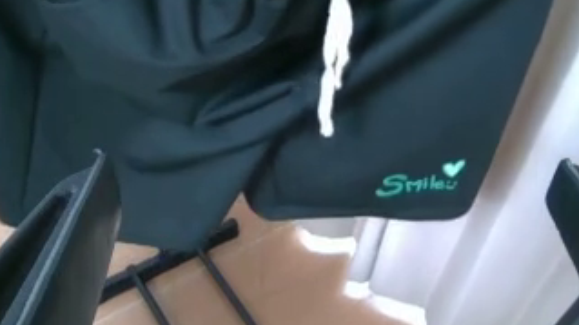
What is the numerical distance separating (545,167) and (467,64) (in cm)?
40.0

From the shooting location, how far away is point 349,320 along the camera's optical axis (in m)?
1.37

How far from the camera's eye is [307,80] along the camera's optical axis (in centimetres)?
56.0

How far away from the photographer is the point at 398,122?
0.60 m

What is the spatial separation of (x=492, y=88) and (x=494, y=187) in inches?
18.71

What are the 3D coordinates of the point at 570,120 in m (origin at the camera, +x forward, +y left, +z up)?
(0.813, -0.391, 0.057)

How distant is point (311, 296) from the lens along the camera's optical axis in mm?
1411

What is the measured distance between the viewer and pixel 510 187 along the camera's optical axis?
37.03 inches

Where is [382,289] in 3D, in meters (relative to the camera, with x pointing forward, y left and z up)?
(1.399, -0.225, -0.310)

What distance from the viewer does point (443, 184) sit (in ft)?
2.14

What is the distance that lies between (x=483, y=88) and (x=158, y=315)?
3.243ft

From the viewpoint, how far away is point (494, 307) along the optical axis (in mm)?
1135

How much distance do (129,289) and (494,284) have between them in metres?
0.83

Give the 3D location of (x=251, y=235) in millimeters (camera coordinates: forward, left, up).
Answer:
(1529, 101, -193)

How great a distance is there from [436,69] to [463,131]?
80 mm

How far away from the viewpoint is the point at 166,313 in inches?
53.16

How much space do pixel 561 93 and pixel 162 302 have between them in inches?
38.76

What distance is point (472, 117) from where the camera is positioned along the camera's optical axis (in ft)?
1.95
